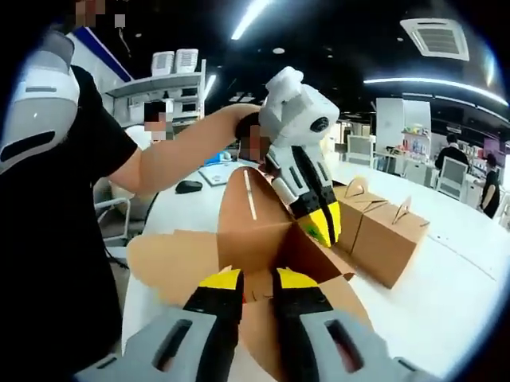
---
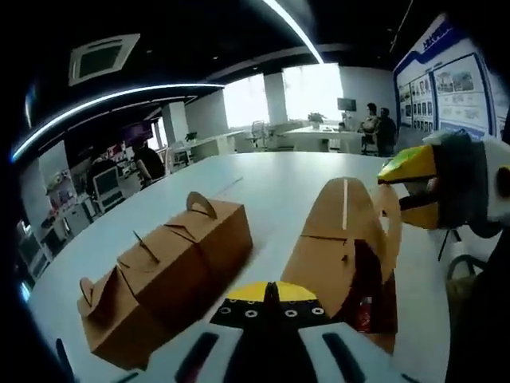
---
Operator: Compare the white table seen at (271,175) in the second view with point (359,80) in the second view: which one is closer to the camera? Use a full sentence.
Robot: Looking at the white table seen at (271,175) in the second view and point (359,80) in the second view, what sits nearer the lens is the white table seen at (271,175) in the second view.
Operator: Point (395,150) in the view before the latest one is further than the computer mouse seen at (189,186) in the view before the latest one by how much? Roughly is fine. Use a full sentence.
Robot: Along the optical axis, point (395,150) in the view before the latest one is offset behind the computer mouse seen at (189,186) in the view before the latest one by 189 cm.
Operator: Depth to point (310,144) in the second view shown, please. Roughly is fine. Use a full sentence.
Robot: Along the camera's viewing axis, point (310,144) in the second view shown is 258 cm out.
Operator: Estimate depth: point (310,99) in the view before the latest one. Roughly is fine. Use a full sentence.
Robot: The distance between the lens and point (310,99) in the view before the latest one is 14 cm.
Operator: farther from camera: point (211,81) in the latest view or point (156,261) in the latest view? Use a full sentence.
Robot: Of point (211,81) in the latest view and point (156,261) in the latest view, the more remote from the camera is point (211,81) in the latest view.
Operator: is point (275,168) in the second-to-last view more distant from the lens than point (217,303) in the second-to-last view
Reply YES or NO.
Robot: YES
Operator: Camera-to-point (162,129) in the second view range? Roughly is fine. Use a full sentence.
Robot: The distance from the camera to point (162,129) in the second view is 457 cm.
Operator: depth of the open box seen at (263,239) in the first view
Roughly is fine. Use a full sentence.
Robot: Judging by eye, the open box seen at (263,239) in the first view is 20 cm from the camera.
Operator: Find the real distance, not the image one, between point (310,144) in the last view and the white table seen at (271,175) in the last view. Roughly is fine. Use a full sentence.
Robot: Point (310,144) in the last view and the white table seen at (271,175) in the last view are 227 cm apart.
